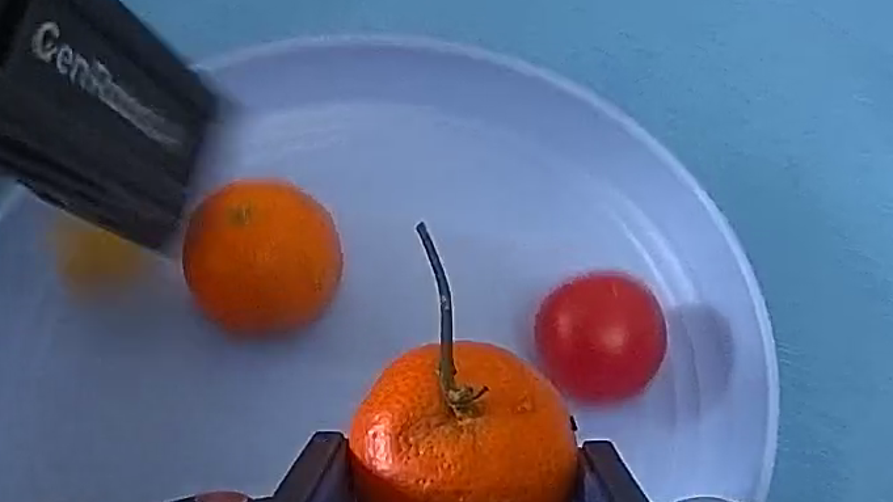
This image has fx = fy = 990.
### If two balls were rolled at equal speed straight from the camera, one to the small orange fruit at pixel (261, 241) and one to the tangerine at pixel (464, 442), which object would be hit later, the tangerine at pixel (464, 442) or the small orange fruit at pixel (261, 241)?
The small orange fruit

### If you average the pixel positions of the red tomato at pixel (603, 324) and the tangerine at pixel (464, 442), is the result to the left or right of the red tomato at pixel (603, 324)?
Left

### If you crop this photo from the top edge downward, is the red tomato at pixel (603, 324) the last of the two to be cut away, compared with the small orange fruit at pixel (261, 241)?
Yes

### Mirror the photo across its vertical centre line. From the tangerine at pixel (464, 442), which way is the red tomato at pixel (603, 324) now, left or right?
Left

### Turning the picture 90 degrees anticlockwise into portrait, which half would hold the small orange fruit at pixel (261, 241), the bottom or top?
Bottom

